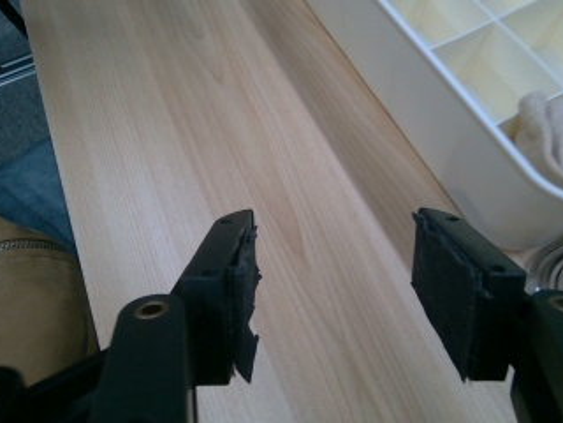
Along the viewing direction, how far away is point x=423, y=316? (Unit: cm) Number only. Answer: 19.7
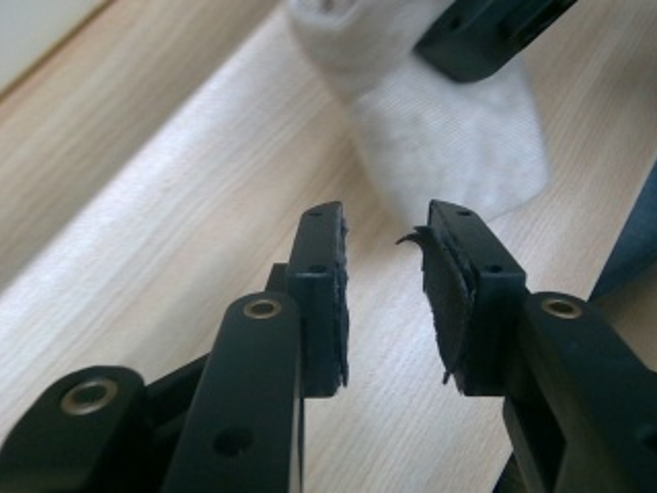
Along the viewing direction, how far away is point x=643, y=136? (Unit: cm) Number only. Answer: 19.4
